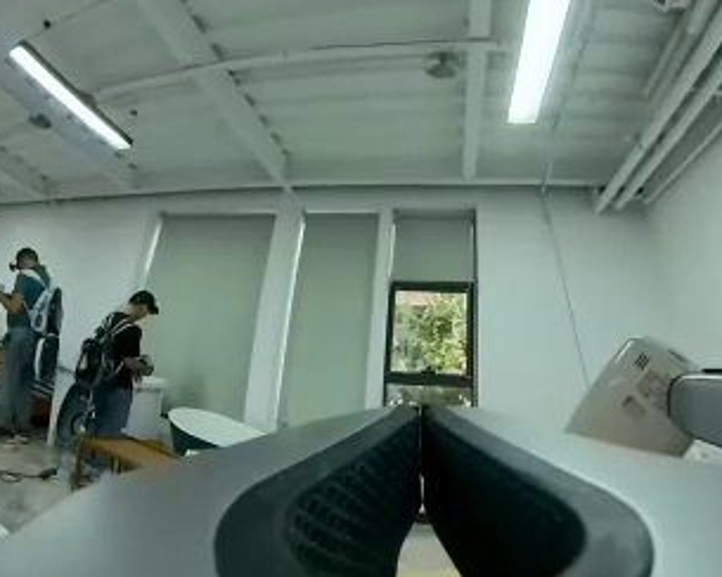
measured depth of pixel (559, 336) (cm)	286
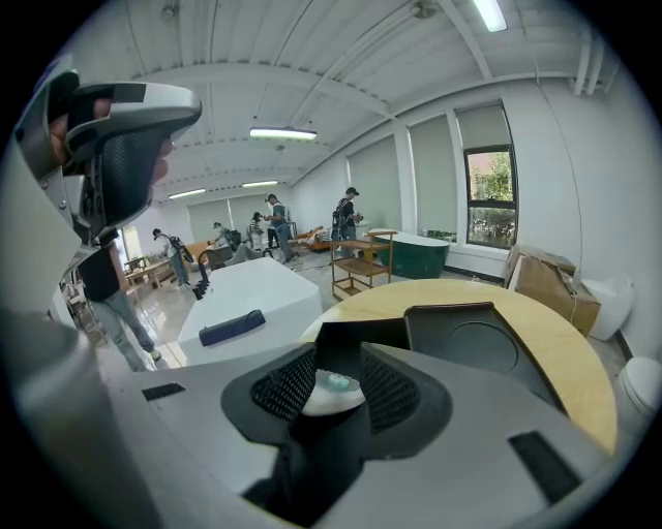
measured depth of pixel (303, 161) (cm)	465
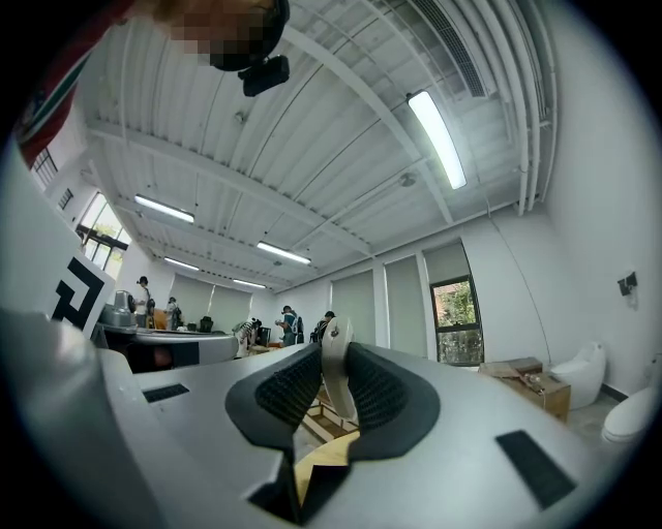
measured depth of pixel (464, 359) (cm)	207
